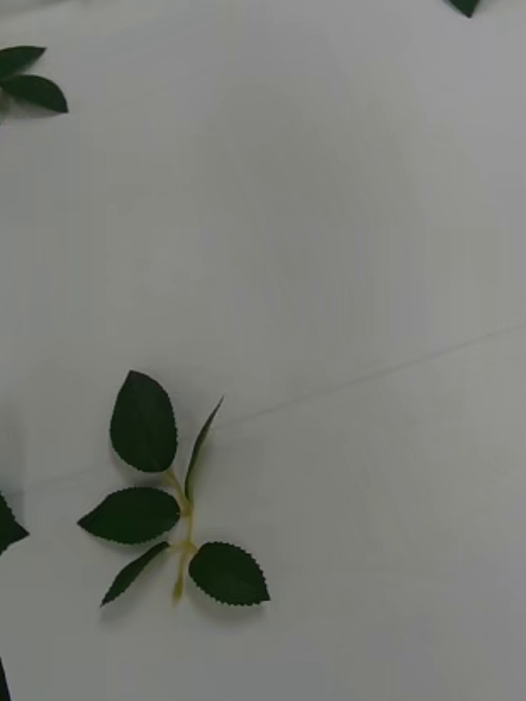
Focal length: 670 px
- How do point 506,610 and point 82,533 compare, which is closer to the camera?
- Depth-wise, of point 506,610 and point 82,533, the nearer is point 506,610.
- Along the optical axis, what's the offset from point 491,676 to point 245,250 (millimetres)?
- From the viewpoint, point 245,250 is farther than point 491,676 by approximately 146 mm.
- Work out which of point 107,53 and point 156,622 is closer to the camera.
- Between point 107,53 and point 156,622, the one more in the foreground is point 156,622.
